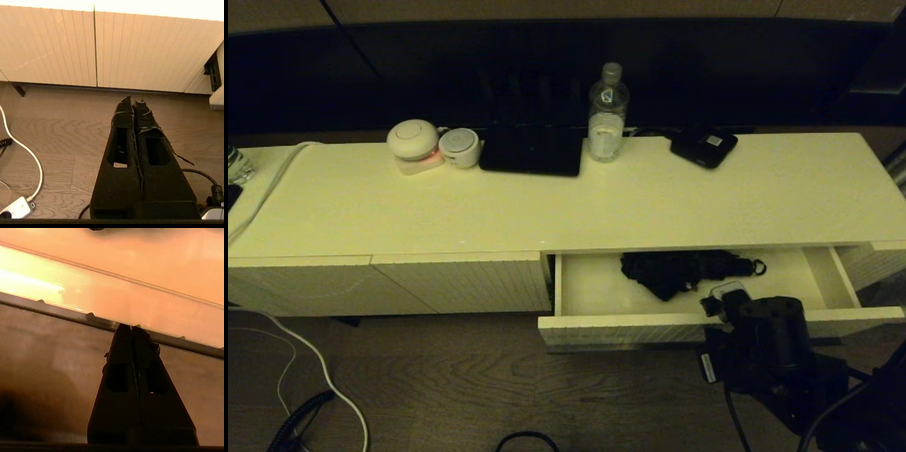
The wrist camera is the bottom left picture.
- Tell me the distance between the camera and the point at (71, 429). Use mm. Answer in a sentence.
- The camera is separated from the point at (71, 429) by 524 millimetres.
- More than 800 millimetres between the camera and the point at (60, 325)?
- No.
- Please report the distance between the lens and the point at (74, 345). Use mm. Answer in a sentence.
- The camera is separated from the point at (74, 345) by 500 millimetres.
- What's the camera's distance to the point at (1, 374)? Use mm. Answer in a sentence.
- The depth of the point at (1, 374) is 493 millimetres.
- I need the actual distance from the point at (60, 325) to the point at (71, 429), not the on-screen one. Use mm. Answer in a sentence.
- Between the point at (60, 325) and the point at (71, 429), the distance is 274 millimetres.
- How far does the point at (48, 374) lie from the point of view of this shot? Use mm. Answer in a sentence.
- From the viewpoint of this photo, the point at (48, 374) is 503 millimetres away.
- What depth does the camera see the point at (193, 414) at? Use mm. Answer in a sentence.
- In this image, the depth of the point at (193, 414) is roughly 548 millimetres.
